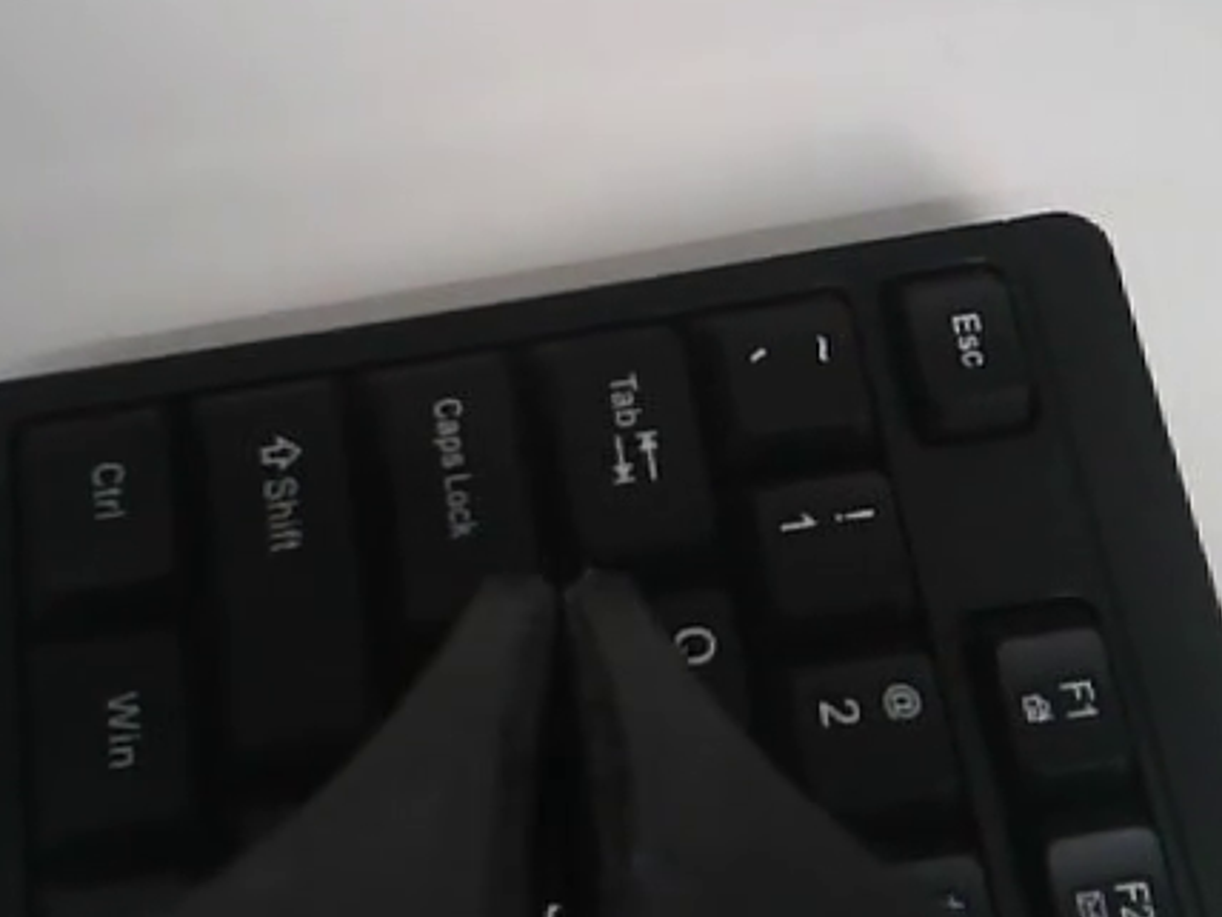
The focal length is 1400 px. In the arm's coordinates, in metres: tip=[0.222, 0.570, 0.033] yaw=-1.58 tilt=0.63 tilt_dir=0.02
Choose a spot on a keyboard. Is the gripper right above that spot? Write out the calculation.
Keyboard: at (118, 501)
Spot straight below the gripper: (553, 752)
Gap right in the image ~ -0.048 m
Gap up in the image ~ 0.026 m
Image right, in the arm's axes = (cos(yaw), sin(yaw)) = (cos(-1.58), sin(-1.58)) = (-0.009, -1.000)
Image up, in the arm's axes = (-sin(yaw), cos(yaw)) = (1.000, -0.009)
Move = gap right * image right + gap up * image up = -0.048 * (-0.009, -1.000) + 0.026 * (1.000, -0.009) = (0.026, 0.048) m
New position = tip + move = (0.222, 0.570) + (0.026, 0.048) = (0.248, 0.618) m
Length of the move = sqrt(0.026**2 + 0.048**2) = 0.055 m
Lined up (within 0.02 m)? 0.055 >= 0.02, so no
